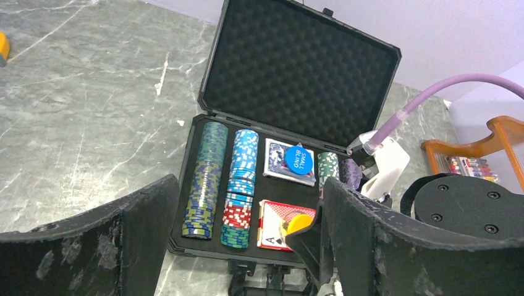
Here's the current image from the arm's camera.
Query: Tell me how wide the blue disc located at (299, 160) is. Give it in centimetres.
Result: 4.9 cm.
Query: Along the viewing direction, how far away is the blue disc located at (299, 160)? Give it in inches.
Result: 16.9 in.
